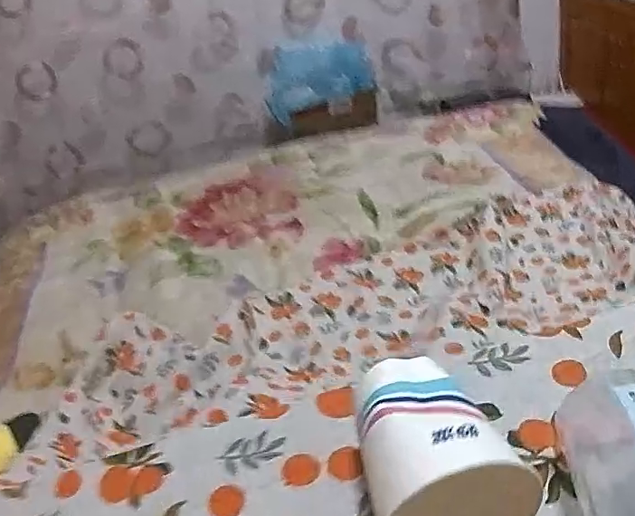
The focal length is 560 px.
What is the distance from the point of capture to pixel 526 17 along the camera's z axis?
1975 millimetres

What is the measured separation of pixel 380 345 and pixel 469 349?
41.2 cm

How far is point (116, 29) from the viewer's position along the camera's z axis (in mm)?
1751

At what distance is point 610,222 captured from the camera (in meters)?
0.83

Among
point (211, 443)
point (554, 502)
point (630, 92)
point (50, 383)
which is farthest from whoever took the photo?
point (630, 92)

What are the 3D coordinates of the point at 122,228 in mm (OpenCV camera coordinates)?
(-428, -78, 1171)

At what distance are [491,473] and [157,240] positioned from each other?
1011mm

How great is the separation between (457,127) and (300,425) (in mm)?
1183

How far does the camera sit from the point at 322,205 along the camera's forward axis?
3.595 feet

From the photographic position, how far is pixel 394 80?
201.2 cm

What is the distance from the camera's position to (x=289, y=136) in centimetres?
187.0

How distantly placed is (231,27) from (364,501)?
6.170 feet

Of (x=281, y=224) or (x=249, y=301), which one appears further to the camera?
(x=281, y=224)

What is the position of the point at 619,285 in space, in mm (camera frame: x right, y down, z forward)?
(400, 25, 666)

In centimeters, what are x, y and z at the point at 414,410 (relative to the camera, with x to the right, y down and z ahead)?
(4.0, 6.3, 22.1)

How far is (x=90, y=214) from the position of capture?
1.25 metres

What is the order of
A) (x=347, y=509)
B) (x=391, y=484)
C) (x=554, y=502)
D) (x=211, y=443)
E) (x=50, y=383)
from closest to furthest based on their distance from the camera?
(x=391, y=484) < (x=554, y=502) < (x=347, y=509) < (x=211, y=443) < (x=50, y=383)

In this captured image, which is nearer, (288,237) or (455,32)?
(288,237)

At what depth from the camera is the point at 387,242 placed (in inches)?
37.44

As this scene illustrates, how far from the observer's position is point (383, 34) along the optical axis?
1.93 metres

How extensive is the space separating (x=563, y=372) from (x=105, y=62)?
1924 millimetres

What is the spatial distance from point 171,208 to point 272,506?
1.03 m

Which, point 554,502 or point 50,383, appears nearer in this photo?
point 554,502
